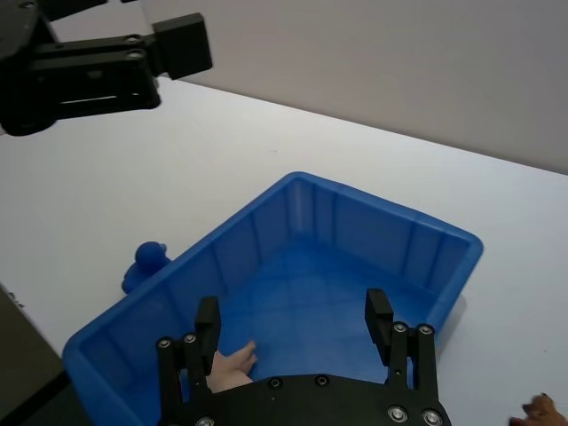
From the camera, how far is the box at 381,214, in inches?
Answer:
It's 11.5 in away.
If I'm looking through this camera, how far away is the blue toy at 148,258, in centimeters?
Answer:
Estimated at 31.6 cm.
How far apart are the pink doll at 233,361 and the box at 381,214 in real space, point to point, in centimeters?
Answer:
Around 16.3 cm.
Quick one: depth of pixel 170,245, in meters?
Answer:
Around 0.391 m.
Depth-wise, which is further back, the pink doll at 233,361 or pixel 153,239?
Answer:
Pixel 153,239, by depth.
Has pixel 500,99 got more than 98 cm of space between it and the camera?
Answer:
No
